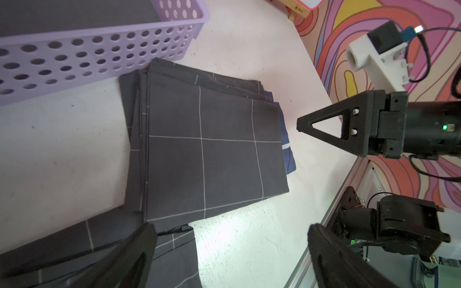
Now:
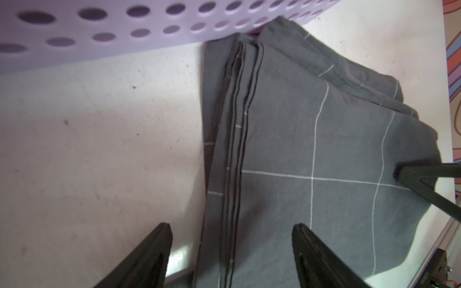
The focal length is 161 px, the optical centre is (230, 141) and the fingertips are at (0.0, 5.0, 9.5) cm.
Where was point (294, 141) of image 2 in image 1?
[184, 118]
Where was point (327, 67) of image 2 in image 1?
[193, 78]
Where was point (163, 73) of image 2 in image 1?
[90, 96]
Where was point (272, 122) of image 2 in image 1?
[166, 109]
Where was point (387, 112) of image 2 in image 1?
[247, 100]
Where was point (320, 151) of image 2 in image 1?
[204, 123]
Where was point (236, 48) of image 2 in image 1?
[137, 76]
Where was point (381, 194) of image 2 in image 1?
[259, 147]
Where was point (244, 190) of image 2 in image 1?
[151, 146]
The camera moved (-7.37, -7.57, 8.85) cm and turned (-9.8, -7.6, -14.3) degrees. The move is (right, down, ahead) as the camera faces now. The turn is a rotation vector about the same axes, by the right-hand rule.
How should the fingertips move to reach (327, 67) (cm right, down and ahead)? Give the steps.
In image 1: (193, 78)
Lens distortion: small
Corrected for the turn = (193, 78) rotated by (9.8, 7.6, 14.3) degrees = (234, 40)
Parallax in x = 234 − 327 = -93 px
Pixels from centre = 234 − 230 = 4 px
Depth = (focal length × move right − pixels from centre × move ahead) / parallax = (161 × (-7.37) − 4 × 8.85) / (-93) = (-1186.57 − 35.4) / (-93) = -1221.97 / (-93) = 13.1 cm
Right of the camera ≈ 7.8 cm
Down from the camera ≈ -5.7 cm
From the fingertips = (right, down, depth) − fingertips = (7.8, -5.7, 13.1) − (0.0, 5.0, 9.5) = (7.8, -10.7, 3.6) cm
Between the fingers? no
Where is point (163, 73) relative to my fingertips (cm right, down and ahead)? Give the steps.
In image 1: (90, 96)
Lens distortion: small
Corrected for the turn = (90, 96) rotated by (9.8, 7.6, 14.3) degrees = (132, 40)
Parallax in y = 40 − 73 = -33 px
Pixels from centre = 40 − 141 = -101 px
Depth = (focal length × move down − pixels from centre × move ahead) / parallax = (161 × (-7.57) − (-101) × 8.85) / (-33) = (-1218.77 − (-893.85)) / (-33) = -324.92 / (-33) = 9.8 cm
Right of the camera ≈ -4.1 cm
Down from the camera ≈ -3.9 cm
From the fingertips = (right, down, depth) − fingertips = (-4.1, -3.9, 9.8) − (0.0, 5.0, 9.5) = (-4.1, -8.9, 0.3) cm
Between the fingers? no
